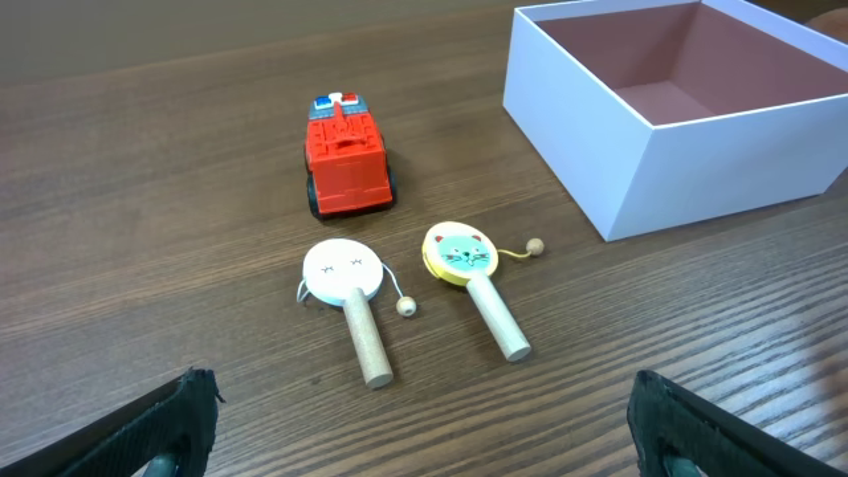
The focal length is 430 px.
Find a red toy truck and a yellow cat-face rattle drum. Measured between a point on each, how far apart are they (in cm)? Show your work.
Red toy truck: pixel (351, 179), depth ≈ 27.9 cm
Yellow cat-face rattle drum: pixel (460, 252), depth ≈ 27.6 cm
Difference in the image plane ≈ 8.4 cm
Depth difference = 27.9 - 27.6 = 0.3 cm
Total distance = sqrt(difference in the image plane^2 + depth difference^2) = sqrt(8.4^2 + 0.3^2) = 8.4 cm
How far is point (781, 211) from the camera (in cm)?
31.9
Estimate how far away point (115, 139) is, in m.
0.402
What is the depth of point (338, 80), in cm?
47.1
